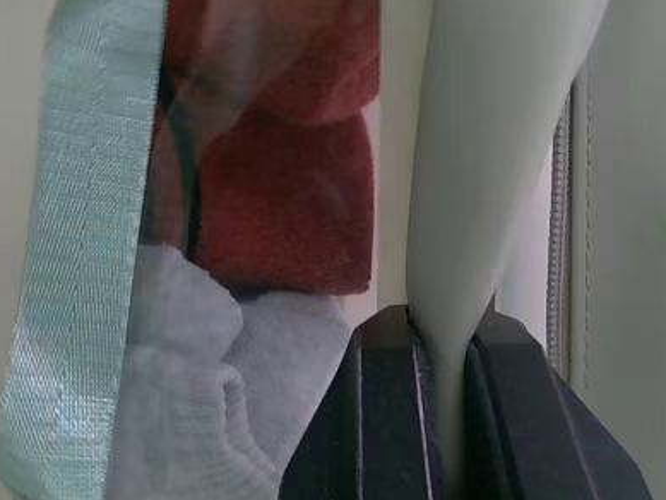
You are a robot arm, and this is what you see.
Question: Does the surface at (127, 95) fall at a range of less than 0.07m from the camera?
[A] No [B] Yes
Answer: A

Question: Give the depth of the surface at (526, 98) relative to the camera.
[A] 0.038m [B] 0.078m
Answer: B

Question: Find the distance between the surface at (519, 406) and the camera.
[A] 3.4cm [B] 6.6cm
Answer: B

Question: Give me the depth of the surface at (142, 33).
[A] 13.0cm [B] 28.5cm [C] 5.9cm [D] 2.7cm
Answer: A

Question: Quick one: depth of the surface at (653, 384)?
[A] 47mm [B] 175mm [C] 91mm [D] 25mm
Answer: C

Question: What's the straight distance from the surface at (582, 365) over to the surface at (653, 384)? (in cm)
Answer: 1.1cm

